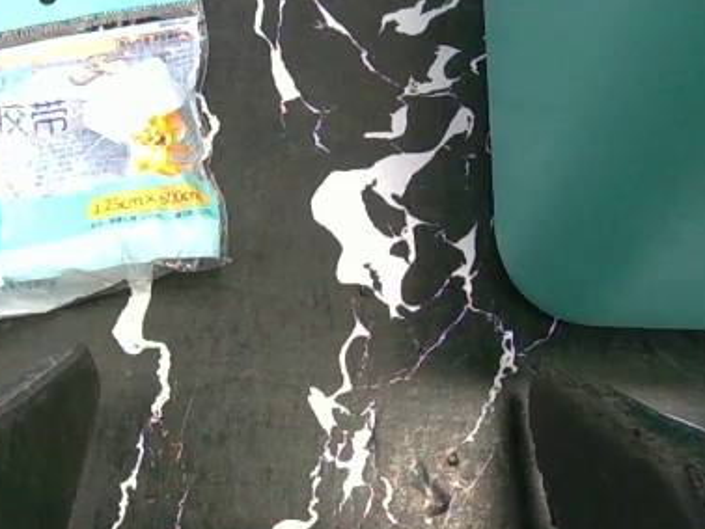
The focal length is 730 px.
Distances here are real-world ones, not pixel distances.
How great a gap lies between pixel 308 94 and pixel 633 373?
103 mm

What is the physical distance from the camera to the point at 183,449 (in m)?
0.15

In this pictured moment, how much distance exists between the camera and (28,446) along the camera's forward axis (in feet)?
0.38

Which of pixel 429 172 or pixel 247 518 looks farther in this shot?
pixel 429 172

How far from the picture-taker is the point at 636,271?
0.15 metres

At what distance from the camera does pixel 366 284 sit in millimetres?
170

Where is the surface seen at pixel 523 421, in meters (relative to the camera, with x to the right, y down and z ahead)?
(0.036, 0.034, 0.158)

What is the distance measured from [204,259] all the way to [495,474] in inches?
3.04

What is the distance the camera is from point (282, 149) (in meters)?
0.18

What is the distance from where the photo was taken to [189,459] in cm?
15.3

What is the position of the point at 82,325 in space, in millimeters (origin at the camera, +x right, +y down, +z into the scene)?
(-62, 14, 164)

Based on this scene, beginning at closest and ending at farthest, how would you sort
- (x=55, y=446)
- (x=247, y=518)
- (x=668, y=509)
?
(x=668, y=509) < (x=55, y=446) < (x=247, y=518)

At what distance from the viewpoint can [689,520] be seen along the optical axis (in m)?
0.09

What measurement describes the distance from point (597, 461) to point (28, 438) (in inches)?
3.55

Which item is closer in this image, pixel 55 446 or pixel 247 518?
pixel 55 446

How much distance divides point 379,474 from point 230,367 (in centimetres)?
4.0

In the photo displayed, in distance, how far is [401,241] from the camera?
174 millimetres

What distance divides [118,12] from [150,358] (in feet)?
0.30

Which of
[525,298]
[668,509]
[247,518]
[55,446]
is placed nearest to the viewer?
[668,509]

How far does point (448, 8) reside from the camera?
0.659 feet

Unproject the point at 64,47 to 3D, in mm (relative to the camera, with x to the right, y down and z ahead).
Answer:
(-74, -55, 185)

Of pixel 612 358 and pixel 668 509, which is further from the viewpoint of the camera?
pixel 612 358

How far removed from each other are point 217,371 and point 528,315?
7.1 cm
